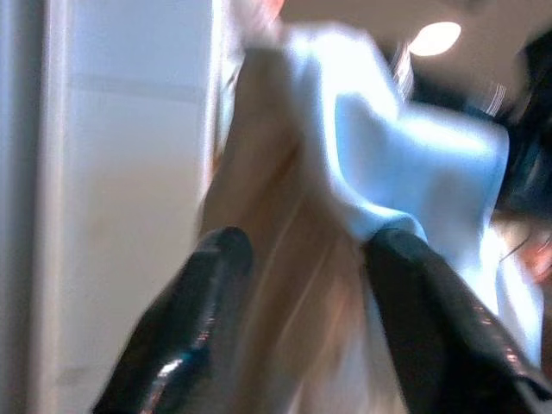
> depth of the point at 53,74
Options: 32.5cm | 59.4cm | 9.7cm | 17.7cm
32.5cm
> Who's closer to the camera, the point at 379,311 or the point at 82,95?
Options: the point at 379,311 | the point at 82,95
the point at 379,311
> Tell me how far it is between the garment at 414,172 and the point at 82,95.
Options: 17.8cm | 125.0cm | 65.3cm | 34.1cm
34.1cm
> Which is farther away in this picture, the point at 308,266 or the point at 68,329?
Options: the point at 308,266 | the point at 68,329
the point at 68,329
